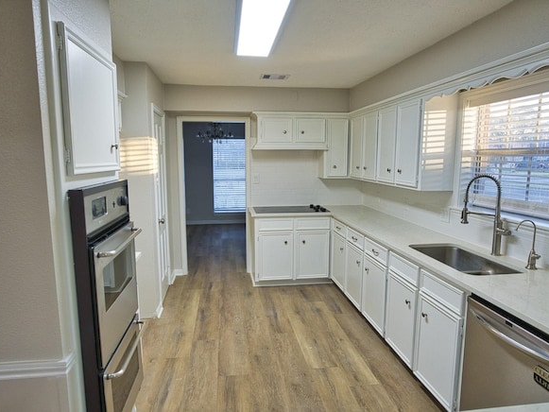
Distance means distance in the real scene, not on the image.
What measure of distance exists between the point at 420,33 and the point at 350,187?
8.13 feet

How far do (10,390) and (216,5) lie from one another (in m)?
2.15

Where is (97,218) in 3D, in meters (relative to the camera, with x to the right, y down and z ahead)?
(-0.77, 0.06, 1.52)

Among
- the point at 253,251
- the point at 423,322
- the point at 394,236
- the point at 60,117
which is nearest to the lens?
the point at 60,117

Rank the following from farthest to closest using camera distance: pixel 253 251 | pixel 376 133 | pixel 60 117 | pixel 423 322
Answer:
pixel 253 251
pixel 376 133
pixel 423 322
pixel 60 117

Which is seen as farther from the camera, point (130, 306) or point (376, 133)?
point (376, 133)

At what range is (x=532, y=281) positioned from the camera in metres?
1.88

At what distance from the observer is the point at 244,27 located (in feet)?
7.84

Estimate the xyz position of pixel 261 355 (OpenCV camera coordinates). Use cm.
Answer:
(-11, 121, 283)

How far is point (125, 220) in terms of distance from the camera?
188cm

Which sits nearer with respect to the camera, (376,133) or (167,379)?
(167,379)

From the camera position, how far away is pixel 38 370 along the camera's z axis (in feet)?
4.35

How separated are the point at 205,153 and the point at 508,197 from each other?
6.91 meters

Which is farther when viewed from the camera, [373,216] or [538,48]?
[373,216]

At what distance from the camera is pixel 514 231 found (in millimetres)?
2246

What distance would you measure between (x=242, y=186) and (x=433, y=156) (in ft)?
20.2

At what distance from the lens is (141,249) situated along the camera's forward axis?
11.2 feet

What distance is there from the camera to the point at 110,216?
1666 mm

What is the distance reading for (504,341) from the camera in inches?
63.5

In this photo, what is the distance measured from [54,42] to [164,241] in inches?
120

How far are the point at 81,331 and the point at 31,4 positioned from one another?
3.99ft

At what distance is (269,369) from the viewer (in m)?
2.65

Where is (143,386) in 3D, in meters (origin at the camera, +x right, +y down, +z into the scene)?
(-0.92, 1.26, 2.44)
